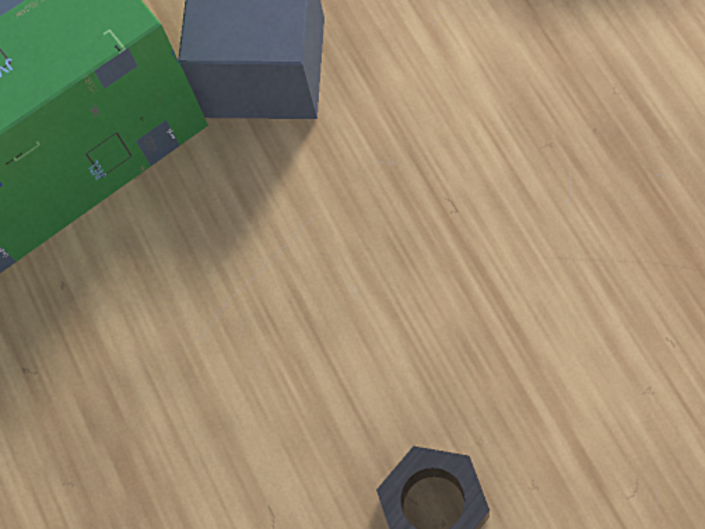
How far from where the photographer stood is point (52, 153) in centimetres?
41.3

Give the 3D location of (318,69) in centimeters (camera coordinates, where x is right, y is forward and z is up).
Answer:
(-1.3, 46.1, 7.4)

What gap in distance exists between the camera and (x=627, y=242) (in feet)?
1.43

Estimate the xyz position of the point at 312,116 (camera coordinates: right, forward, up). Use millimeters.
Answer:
(-15, 460, 55)

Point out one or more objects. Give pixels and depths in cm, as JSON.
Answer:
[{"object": "block", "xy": [253, 37], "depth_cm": 42.6}, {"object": "nut", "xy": [421, 469], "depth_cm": 39.7}]

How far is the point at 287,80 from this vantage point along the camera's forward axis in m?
0.43

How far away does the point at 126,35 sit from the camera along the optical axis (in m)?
0.39

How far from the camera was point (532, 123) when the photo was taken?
453 mm

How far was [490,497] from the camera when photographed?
1.343 feet

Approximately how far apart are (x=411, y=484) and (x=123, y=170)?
15.5 centimetres

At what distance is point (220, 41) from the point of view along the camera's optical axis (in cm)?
42.7

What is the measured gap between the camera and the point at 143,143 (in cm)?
44.5
